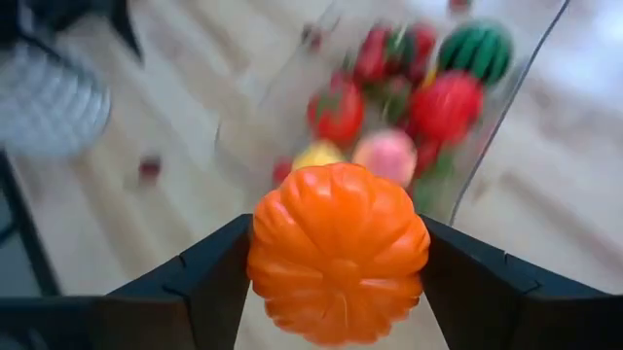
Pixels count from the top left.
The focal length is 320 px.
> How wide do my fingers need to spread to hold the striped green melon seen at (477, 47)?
approximately 5.9 cm
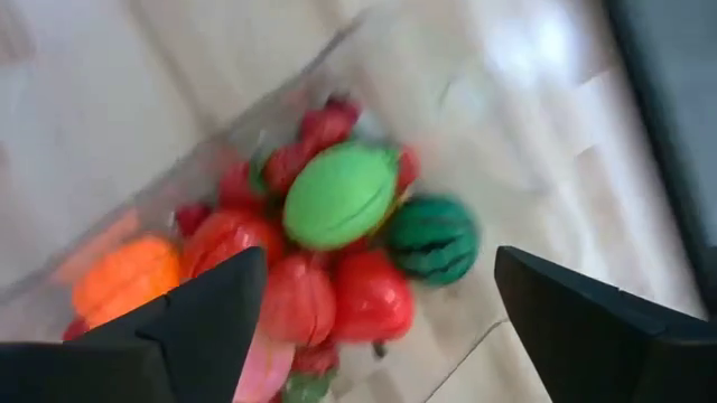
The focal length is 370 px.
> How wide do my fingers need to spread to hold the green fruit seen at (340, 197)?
approximately 5.1 cm
